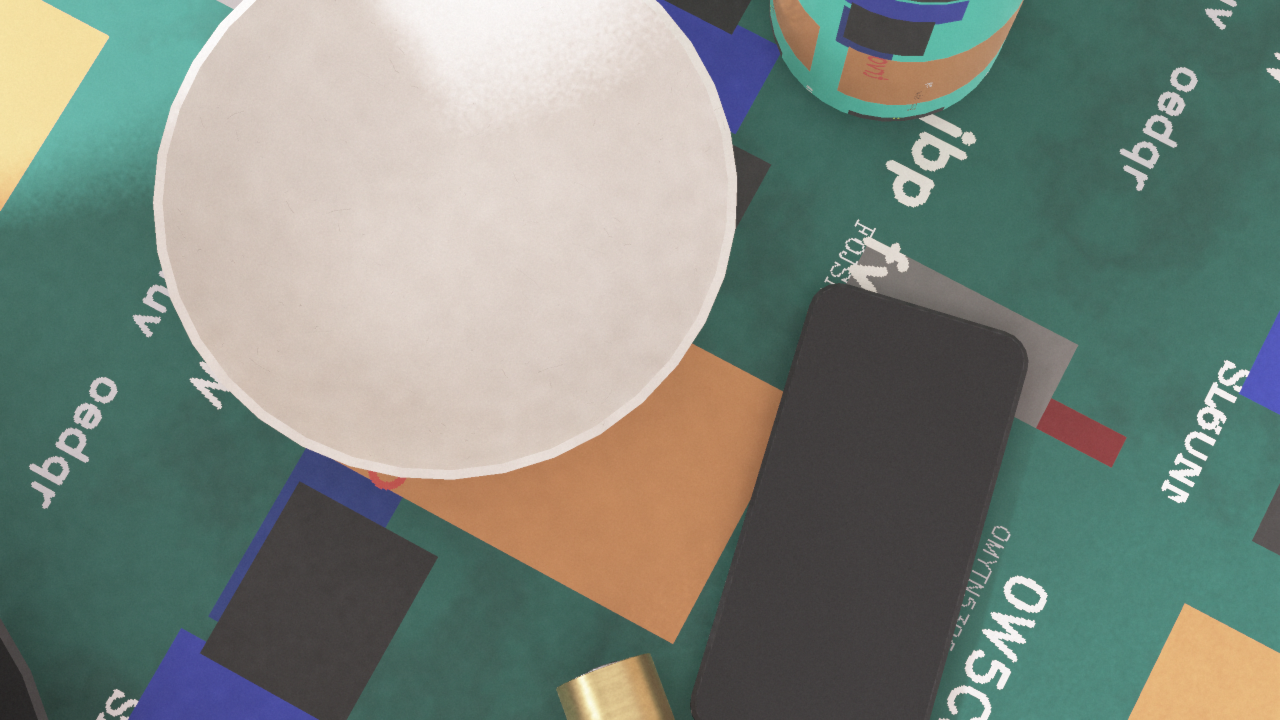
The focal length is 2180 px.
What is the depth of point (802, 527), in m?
0.733
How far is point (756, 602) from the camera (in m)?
0.727
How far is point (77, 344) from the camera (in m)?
0.754
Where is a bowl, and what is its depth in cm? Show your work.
Position in the image: (444, 221)
Edges: (156, 240), (732, 240)
Apparent size = 732 - 156 = 576 px
Real size ≈ 18.4 cm
Distance = focal length · real size / apparent size = 2180 · 18.4 / 576 = 69.6 cm
